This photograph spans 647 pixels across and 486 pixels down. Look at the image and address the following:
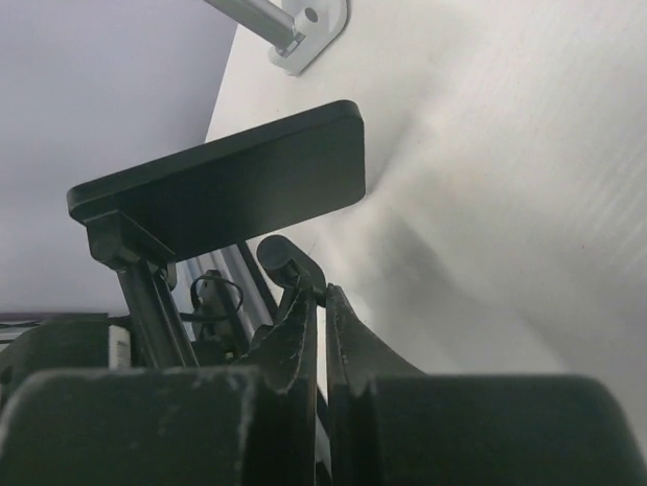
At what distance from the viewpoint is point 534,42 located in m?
0.143

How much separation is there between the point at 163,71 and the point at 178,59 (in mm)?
22

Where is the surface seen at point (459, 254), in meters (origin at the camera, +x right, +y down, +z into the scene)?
(0.054, 0.005, 0.162)

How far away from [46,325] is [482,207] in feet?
0.804

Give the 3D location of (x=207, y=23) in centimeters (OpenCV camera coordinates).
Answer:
(-12.6, -23.9, 44.4)

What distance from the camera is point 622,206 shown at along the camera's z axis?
117 millimetres

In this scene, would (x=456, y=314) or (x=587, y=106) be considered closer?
(x=587, y=106)

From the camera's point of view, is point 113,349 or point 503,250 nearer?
point 503,250

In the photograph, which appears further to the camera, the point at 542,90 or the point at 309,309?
the point at 542,90

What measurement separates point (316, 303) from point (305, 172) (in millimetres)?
63

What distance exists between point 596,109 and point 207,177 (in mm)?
133

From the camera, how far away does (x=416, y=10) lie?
0.633 feet

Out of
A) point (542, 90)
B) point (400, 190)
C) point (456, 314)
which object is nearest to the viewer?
point (542, 90)

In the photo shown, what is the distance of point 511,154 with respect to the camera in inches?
5.79

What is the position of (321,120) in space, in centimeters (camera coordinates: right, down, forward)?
(-0.1, -4.4, 14.8)

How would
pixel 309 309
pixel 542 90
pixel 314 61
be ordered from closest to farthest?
pixel 309 309
pixel 542 90
pixel 314 61

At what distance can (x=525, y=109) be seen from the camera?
0.144m

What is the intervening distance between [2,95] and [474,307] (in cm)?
48.4

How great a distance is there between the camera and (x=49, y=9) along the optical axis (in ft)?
1.255

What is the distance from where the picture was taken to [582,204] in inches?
4.96

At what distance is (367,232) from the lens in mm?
210

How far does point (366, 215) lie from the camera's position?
21.1 centimetres

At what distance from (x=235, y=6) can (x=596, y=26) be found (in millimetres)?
179
